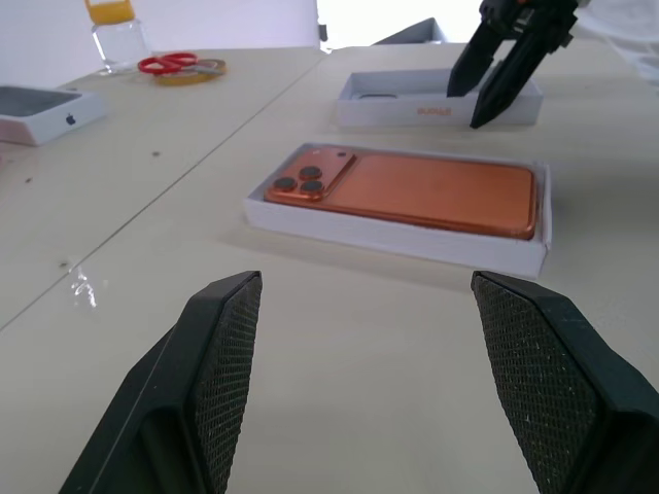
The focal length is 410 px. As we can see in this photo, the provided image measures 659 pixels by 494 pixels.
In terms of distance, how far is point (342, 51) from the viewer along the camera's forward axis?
2.068 feet

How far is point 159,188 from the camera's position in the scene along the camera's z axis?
0.32 m

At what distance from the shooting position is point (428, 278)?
207 mm

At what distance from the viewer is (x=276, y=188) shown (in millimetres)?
253

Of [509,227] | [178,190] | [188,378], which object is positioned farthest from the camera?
[178,190]

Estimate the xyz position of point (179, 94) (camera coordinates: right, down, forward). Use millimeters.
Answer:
(-192, -199, 524)

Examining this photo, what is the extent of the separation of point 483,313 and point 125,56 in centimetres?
70.5

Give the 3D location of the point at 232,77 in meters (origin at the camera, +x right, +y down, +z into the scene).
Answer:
(-0.135, -0.239, 0.569)

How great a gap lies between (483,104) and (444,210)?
0.489 ft

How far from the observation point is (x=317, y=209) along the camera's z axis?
9.50 inches

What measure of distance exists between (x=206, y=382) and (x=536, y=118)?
35.7 cm

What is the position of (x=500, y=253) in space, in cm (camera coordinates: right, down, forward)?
(8.7, 0.3, 20.6)

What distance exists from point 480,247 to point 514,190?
4.9 centimetres

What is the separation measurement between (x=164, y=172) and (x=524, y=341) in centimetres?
32.2

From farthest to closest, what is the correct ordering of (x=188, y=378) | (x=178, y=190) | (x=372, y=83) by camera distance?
(x=372, y=83) > (x=178, y=190) > (x=188, y=378)

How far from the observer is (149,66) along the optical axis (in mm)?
621

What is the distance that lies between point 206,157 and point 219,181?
5.2 cm

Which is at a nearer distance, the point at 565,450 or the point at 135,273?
the point at 565,450

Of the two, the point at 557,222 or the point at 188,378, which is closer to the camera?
the point at 188,378

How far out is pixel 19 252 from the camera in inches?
10.30

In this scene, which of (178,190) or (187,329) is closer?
(187,329)

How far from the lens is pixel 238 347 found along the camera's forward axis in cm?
8.1

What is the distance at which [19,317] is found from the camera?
0.697 ft
